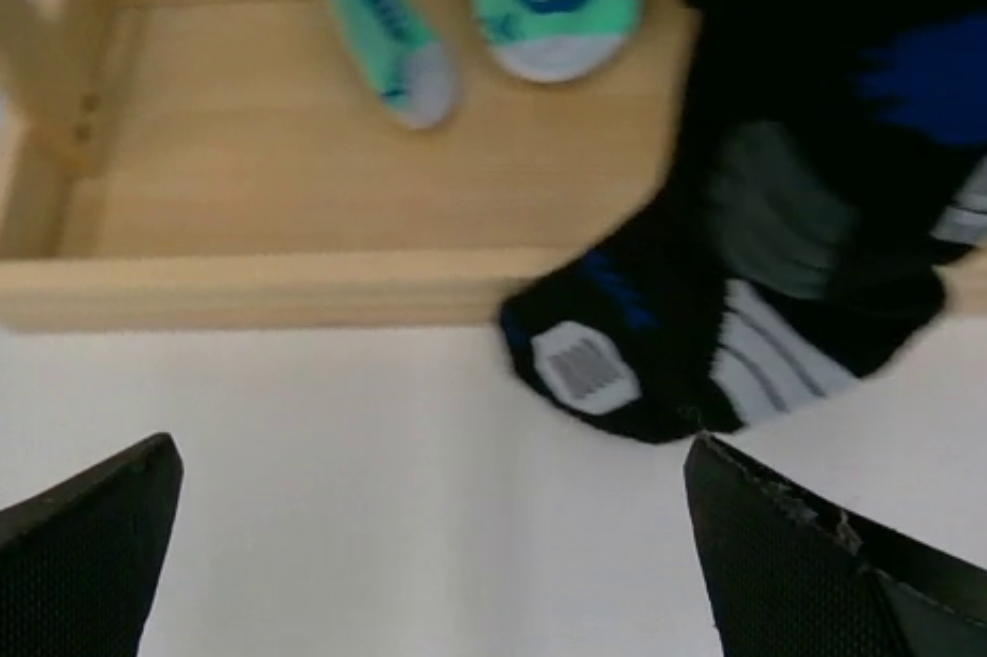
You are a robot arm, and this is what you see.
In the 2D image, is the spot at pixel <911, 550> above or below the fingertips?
Below.
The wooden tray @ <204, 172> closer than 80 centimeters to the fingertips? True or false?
True.
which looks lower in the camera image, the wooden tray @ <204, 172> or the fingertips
The fingertips.
